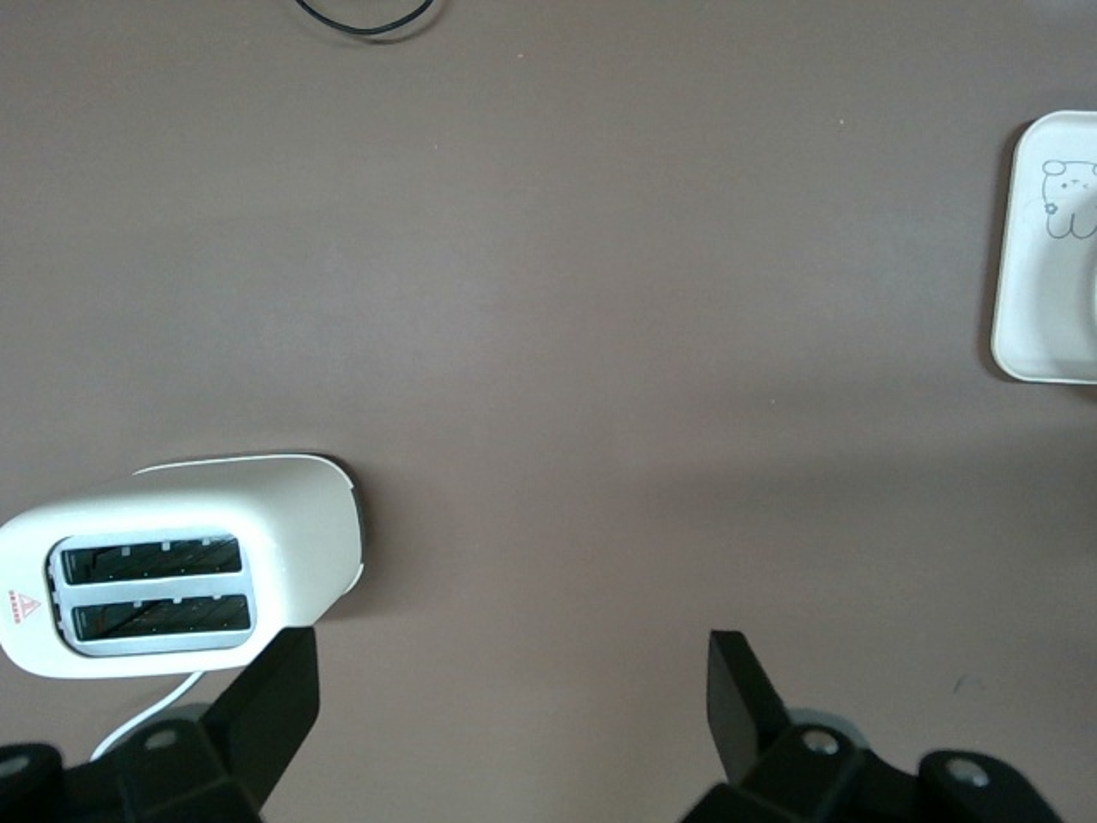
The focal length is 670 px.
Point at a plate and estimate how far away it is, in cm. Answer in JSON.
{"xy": [1046, 312], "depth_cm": 56.4}
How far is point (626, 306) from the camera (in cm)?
58.3
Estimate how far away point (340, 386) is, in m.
0.600
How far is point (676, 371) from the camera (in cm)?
58.8
